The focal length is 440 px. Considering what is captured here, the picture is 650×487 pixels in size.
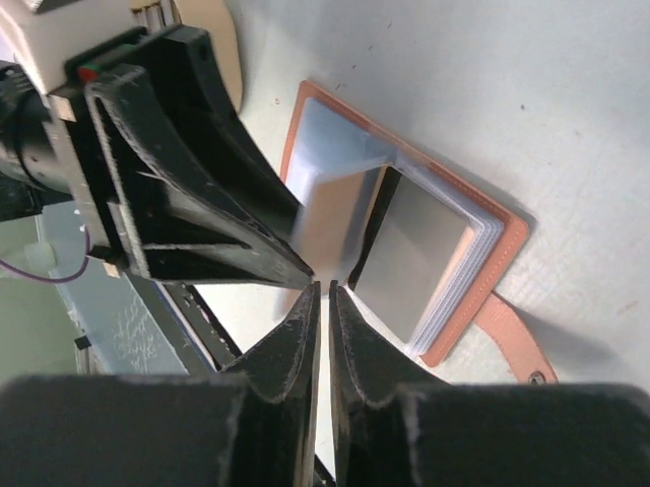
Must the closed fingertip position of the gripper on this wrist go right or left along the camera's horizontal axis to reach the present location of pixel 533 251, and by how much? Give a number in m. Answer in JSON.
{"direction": "right", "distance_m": 0.094}

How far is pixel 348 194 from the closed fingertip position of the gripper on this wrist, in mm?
78

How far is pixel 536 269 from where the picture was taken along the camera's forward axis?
7.76 inches

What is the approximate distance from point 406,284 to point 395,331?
0.032 meters

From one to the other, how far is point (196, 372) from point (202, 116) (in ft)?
1.285

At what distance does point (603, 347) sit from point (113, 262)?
22.2 cm

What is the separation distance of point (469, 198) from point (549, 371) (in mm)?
89

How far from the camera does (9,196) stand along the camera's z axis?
52.1 centimetres

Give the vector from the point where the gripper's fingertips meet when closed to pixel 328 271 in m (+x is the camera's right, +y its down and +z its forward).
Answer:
(0.002, -0.002, 0.092)

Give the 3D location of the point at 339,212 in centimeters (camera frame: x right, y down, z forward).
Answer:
(0.7, -1.5, 21.8)

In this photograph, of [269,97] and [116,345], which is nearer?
[269,97]

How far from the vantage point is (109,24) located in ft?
0.571

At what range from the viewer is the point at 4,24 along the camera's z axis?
149mm

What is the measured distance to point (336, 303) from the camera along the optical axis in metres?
0.122

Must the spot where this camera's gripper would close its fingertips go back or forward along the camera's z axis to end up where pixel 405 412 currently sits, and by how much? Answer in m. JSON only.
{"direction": "back", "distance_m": 0.116}

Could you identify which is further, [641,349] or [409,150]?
[409,150]

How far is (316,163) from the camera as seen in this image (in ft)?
0.890

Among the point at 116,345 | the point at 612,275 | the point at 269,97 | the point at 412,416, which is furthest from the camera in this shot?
the point at 116,345

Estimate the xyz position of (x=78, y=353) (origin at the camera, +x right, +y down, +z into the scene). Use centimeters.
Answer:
(-52.6, 23.6, 93.2)

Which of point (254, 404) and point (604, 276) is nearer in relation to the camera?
point (254, 404)

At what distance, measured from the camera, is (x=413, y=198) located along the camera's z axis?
0.218 metres

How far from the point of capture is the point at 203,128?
206 mm

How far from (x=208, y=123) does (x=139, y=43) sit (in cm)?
4.3

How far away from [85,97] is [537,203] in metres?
0.187

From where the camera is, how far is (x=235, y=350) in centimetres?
44.3

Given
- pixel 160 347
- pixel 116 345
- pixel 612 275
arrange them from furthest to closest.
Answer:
pixel 116 345
pixel 160 347
pixel 612 275

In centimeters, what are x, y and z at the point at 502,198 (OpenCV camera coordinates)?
(8.1, -2.1, 20.0)
